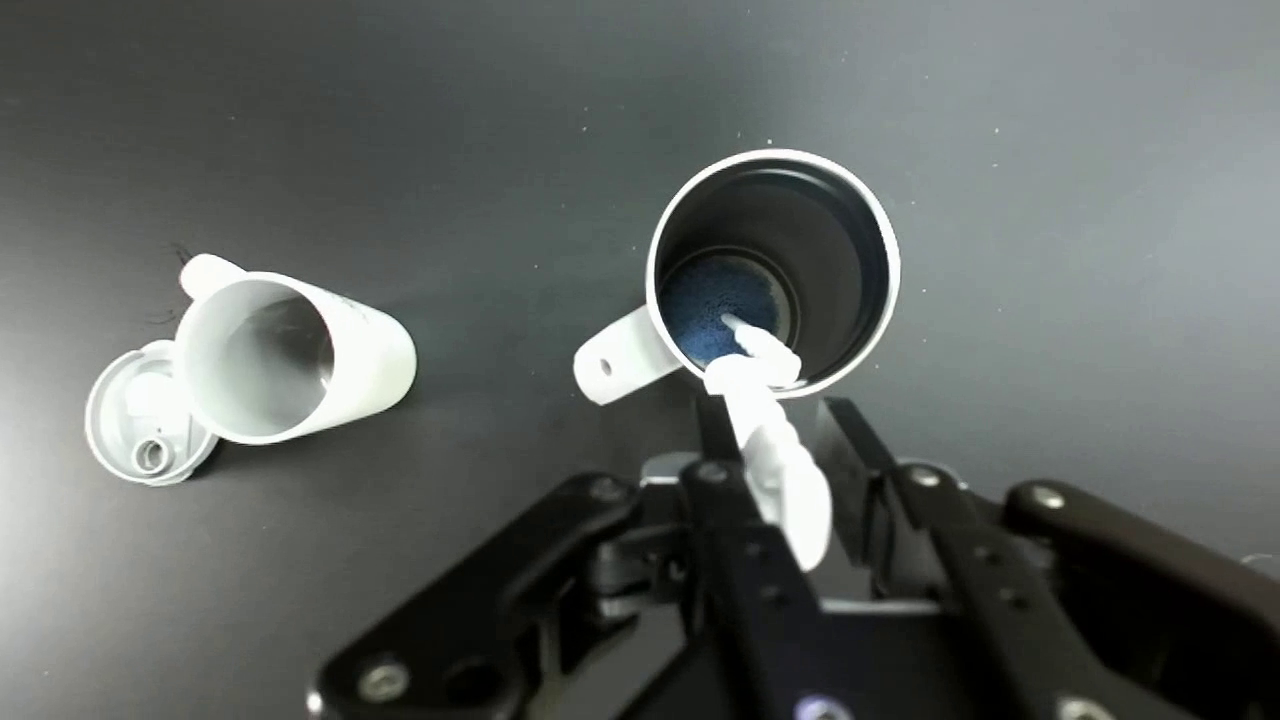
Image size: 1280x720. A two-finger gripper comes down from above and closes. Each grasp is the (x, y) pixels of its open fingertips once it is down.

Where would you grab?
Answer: [[334, 274], [335, 443]]

